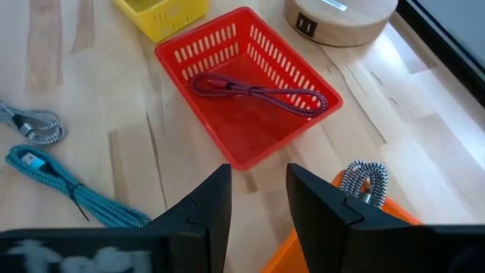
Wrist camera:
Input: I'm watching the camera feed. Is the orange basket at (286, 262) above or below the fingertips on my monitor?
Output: below
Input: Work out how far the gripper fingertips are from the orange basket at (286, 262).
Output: approx. 131 millimeters
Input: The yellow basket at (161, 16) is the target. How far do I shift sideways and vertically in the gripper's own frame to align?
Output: left: 104 millimeters, then up: 85 millimeters
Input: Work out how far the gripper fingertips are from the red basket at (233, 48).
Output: approx. 216 millimeters
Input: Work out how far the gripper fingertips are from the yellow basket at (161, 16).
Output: approx. 255 millimeters
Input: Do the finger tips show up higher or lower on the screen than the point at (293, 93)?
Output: lower
